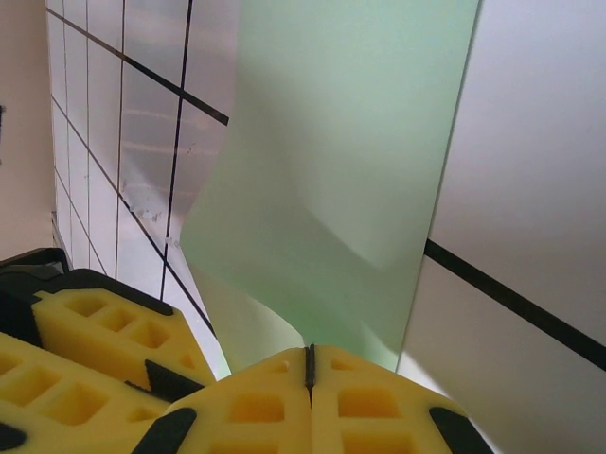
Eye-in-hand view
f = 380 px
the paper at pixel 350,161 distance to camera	10.5 cm
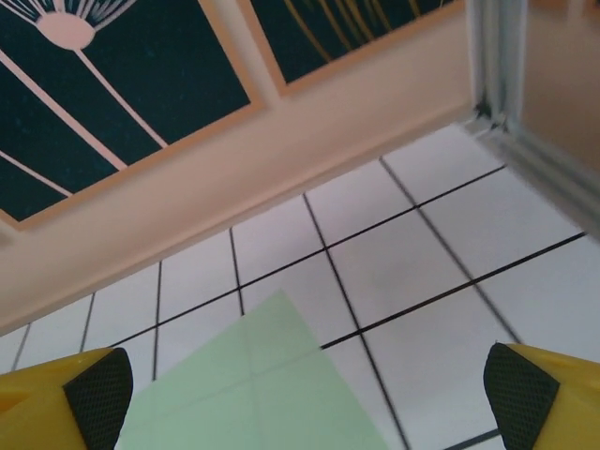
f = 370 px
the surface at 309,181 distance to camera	46.2 cm
